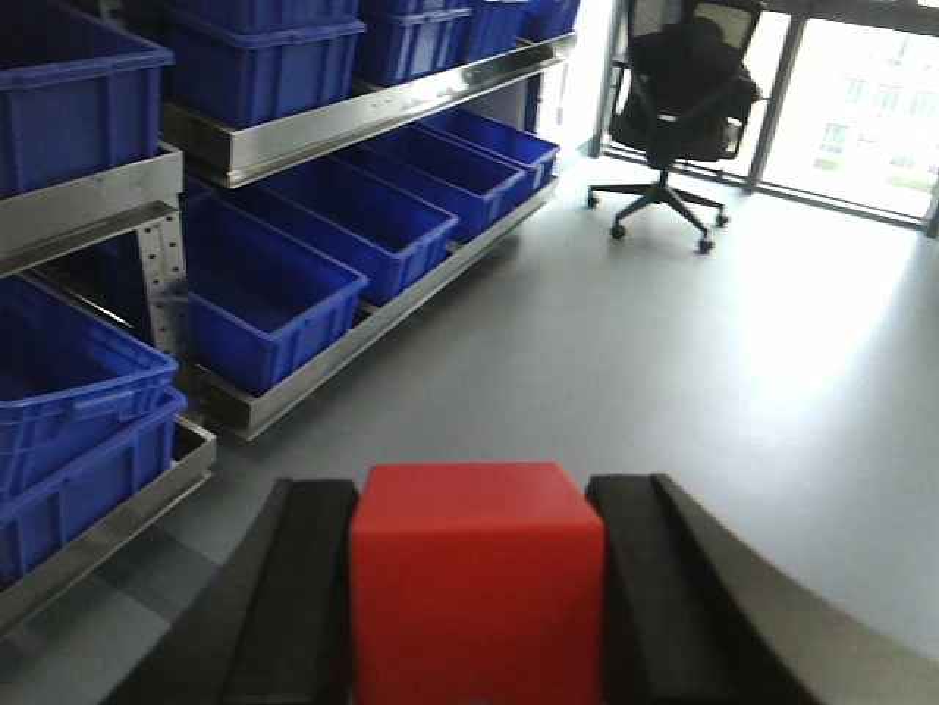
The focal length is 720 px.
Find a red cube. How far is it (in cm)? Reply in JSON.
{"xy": [477, 557], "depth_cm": 9.3}
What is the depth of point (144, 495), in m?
1.223
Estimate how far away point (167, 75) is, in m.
1.243
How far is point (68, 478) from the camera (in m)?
1.026
